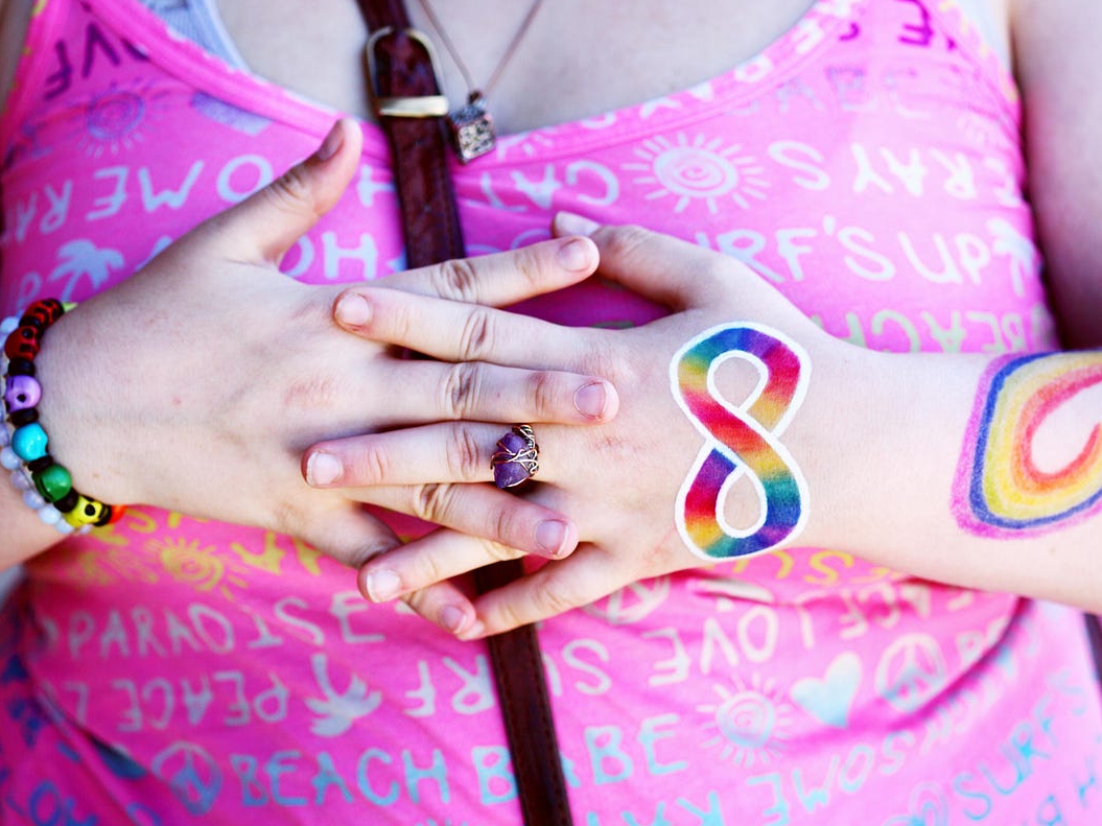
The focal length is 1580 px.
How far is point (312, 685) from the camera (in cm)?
47.5
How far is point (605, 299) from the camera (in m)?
0.468
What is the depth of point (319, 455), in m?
0.430
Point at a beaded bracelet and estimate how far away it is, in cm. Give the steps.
Pixel: (27, 428)
Opposite edges: (6, 319), (67, 535)
Span in pixels = sqrt((67 - 6)^2 + (535 - 319)^2) = 224 px
Actual span: about 6.5 cm
Depth = focal length * actual span / span in pixels = 1580 * 6.5 / 224 = 45.8 cm
